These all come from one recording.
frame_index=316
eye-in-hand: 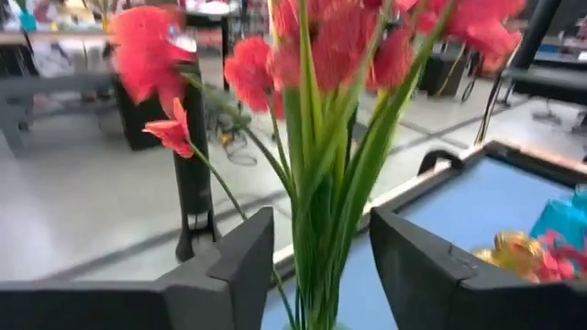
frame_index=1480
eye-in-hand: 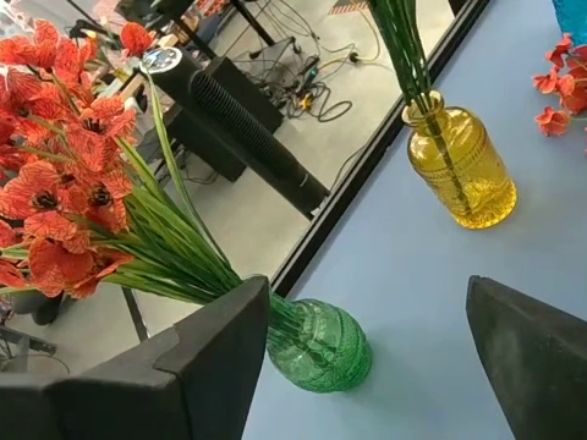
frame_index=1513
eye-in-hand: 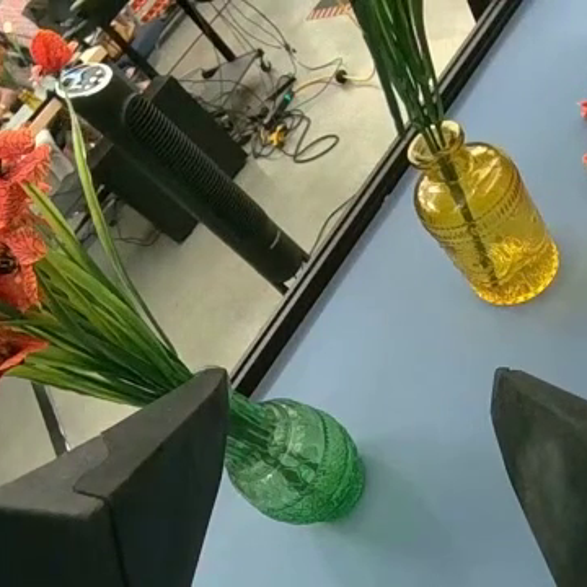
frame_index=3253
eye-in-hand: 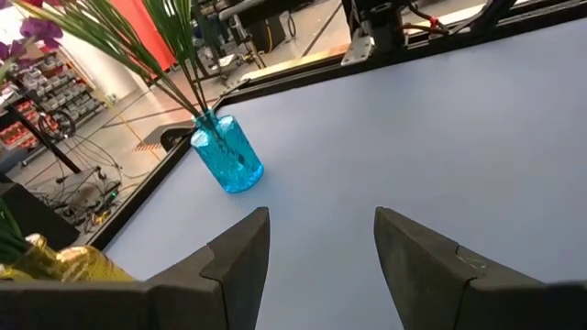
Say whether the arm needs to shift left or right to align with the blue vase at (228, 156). Left
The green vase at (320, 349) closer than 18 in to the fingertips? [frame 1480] Yes
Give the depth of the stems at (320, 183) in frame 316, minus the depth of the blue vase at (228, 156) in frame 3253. -10 in
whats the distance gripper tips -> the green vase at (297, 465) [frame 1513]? Approximately 8 in
